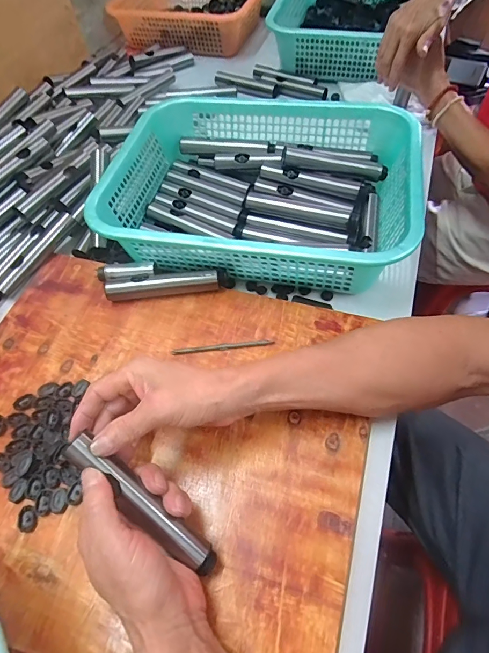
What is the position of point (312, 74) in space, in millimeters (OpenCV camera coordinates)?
(135, -506, 784)

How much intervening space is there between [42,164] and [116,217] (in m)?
0.22

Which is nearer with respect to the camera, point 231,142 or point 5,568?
point 5,568

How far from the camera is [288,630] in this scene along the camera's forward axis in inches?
12.20

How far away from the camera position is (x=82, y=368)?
0.45 m

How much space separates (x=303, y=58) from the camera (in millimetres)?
757

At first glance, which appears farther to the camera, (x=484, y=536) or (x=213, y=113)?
(x=213, y=113)

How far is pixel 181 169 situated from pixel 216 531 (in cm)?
51.1

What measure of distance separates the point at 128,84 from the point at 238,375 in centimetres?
72.8

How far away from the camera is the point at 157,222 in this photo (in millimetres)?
555

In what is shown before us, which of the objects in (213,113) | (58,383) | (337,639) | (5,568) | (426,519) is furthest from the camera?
(213,113)

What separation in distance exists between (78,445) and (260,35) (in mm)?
939

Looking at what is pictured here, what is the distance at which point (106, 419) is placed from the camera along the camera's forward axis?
1.129 feet

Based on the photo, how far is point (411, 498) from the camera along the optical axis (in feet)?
1.80

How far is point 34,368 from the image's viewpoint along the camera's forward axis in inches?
17.84

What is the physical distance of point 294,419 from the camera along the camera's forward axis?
40.1cm

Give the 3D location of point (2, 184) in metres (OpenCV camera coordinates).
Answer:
(-0.357, -0.210, 0.572)

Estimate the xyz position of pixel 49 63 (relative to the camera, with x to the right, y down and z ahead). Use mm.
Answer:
(-385, -518, 760)

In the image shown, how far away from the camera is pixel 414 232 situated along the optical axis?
1.327 feet

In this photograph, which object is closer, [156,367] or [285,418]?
[156,367]

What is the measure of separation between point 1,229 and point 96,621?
1.677 ft

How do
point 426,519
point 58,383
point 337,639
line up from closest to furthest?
point 337,639, point 58,383, point 426,519

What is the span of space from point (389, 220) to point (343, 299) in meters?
0.12
